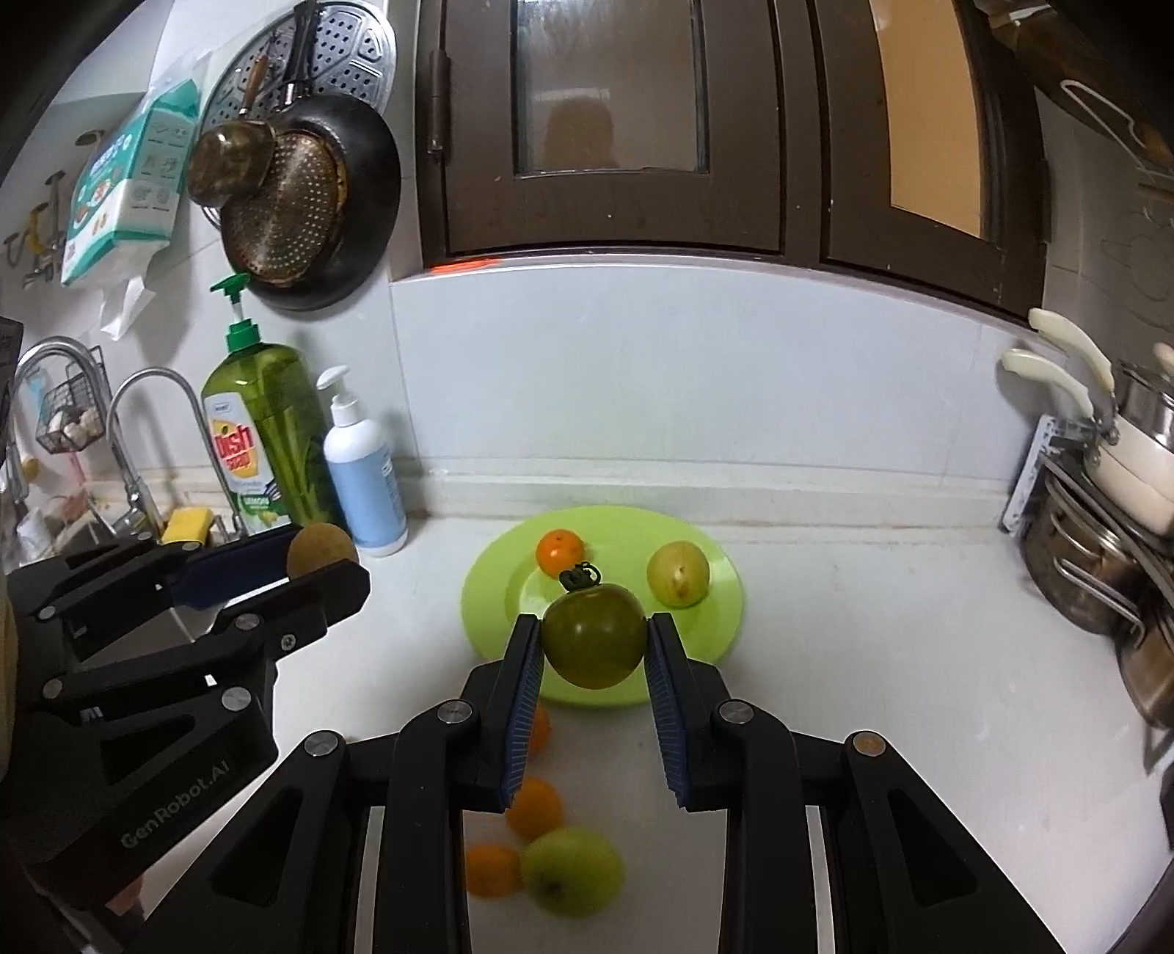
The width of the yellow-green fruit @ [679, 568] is 0.048 metres.
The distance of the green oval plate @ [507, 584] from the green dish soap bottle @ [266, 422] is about 0.254 metres.
